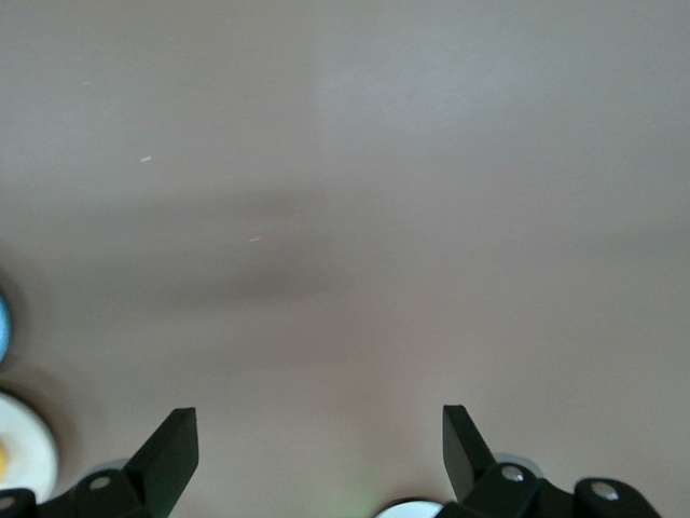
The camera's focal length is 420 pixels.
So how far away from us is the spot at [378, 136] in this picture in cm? About 48.4 centimeters
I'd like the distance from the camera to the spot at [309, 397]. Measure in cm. About 58.9 centimeters
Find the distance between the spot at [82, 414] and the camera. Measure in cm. About 60.0 centimeters
